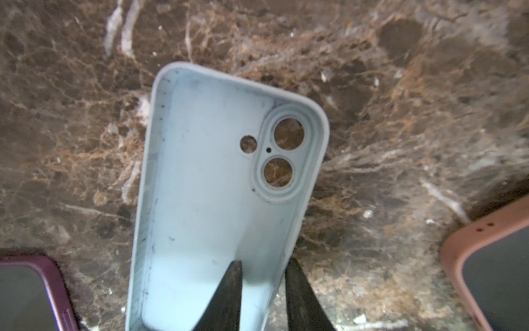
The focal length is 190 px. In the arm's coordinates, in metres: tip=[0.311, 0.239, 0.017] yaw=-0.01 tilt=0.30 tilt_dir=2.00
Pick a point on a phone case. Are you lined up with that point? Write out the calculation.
Phone case: pixel (213, 215)
Spot straight below the gripper: (263, 264)
Gap right in the picture ≈ -0.025 m
Gap up in the picture ≈ 0.026 m
Picture right, in the arm's axes = (cos(yaw), sin(yaw)) = (cos(-0.01), sin(-0.01)) = (1.000, -0.010)
Picture up, in the arm's axes = (-sin(yaw), cos(yaw)) = (0.010, 1.000)
Move = gap right · picture right + gap up · picture up = -0.025 · (1.000, -0.010) + 0.026 · (0.010, 1.000) = (-0.025, 0.026) m
New position = tip + move = (0.311, 0.239) + (-0.025, 0.026) = (0.286, 0.265) m
Length of the move = √((-0.025)² + 0.026²) = 0.036 m
Lined up (within 0.02 m)? 0.036 ≥ 0.02, so no
